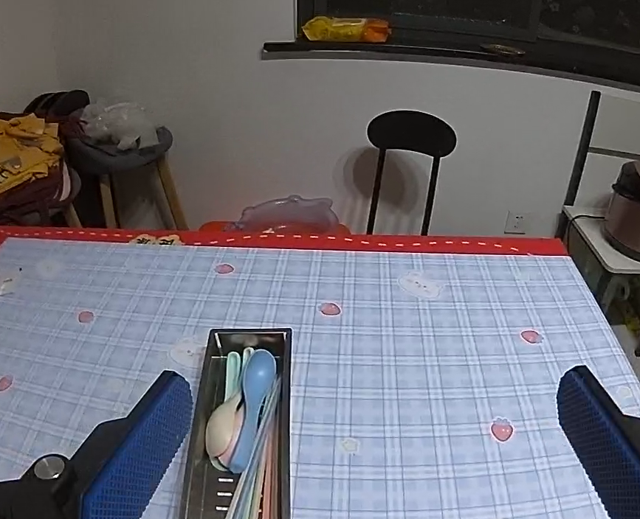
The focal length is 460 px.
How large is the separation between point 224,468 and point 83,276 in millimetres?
427

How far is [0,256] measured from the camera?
0.718 meters

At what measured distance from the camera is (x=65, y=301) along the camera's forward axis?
62.3 centimetres

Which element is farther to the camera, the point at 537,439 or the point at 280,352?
the point at 280,352

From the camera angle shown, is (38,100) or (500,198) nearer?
(38,100)

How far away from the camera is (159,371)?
0.521 meters

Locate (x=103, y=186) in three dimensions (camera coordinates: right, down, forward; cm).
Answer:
(-65.4, -21.0, 124.4)

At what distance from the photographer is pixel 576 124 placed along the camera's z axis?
1.296 m

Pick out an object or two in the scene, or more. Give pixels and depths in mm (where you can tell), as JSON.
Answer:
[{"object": "tray", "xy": [198, 478]}, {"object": "tabletop", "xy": [449, 379], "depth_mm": 502}]

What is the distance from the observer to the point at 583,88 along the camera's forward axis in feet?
4.004

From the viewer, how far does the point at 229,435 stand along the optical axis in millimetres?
418

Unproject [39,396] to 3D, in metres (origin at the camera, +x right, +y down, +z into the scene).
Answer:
(-0.357, 0.173, 0.475)

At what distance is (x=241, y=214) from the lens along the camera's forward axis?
4.952 ft

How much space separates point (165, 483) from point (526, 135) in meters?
1.406

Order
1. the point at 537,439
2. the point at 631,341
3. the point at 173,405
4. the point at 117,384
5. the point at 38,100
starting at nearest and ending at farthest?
the point at 173,405 → the point at 537,439 → the point at 117,384 → the point at 38,100 → the point at 631,341

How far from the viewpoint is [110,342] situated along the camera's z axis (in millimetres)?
559

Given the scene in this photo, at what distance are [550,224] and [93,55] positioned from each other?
1.730m

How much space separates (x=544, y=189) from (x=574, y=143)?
0.203 meters
